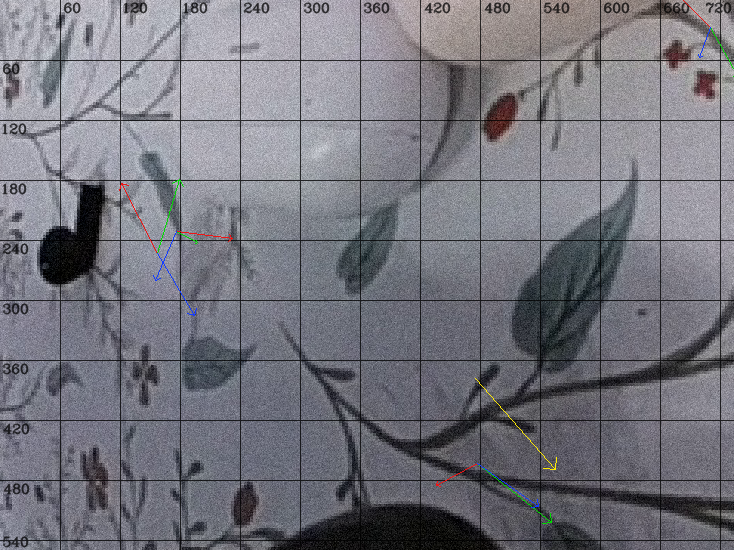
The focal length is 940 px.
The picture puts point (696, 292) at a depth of 0.115 m.
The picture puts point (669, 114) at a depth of 0.119 m.
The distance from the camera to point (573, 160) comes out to 0.132 m.
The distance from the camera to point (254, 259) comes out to 0.195 m.
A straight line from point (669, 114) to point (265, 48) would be 0.068 m long.
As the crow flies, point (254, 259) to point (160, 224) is 0.045 m.
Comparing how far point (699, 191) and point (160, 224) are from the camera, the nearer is point (699, 191).
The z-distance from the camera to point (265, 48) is 0.152 m.
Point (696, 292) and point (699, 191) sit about 0.013 m from each other.
